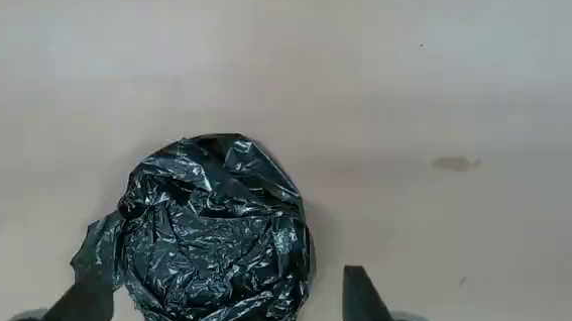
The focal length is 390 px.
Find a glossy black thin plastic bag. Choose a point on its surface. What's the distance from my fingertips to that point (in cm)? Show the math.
Where the fingertips would meet: at (230, 272), depth ≈ 15.6 cm
Glossy black thin plastic bag: at (205, 239), depth ≈ 63.5 cm
Forward = object depth - fingertip depth = 63.5 - 15.6 = 47.9 cm
Right of the fingertips ≈ -6.6 cm
Down from the fingertips ≈ 10.3 cm
Straight-line distance = √(forward² + right² + down²) = √(47.9² + (-6.6)² + 10.3²) = 49.4 cm
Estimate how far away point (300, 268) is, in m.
0.62
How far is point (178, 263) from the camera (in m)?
0.66
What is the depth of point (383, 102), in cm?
60.3
